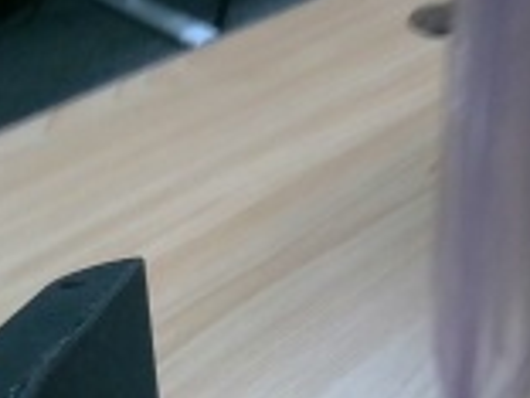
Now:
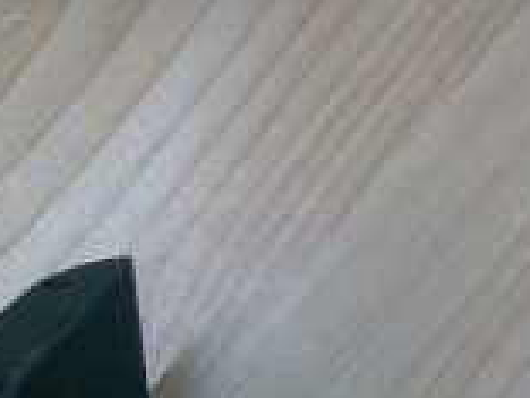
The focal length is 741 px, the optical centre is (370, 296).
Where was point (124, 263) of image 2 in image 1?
on the gripper
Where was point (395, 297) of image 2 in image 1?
out of view
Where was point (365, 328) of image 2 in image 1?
out of view
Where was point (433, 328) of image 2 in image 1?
out of view
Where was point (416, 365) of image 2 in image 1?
out of view
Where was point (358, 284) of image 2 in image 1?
out of view
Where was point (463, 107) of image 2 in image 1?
out of view
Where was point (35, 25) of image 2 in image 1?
out of view
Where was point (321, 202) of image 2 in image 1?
out of view
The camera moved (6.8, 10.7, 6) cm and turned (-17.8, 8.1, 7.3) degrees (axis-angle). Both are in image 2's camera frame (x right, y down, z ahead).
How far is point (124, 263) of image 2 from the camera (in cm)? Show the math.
In image 1: it moves with the camera, so can't triangulate
Estimated depth ≈ 8.6 cm
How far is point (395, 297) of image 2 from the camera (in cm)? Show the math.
In image 1: out of view, so can't triangulate
Estimated depth ≈ 11.1 cm
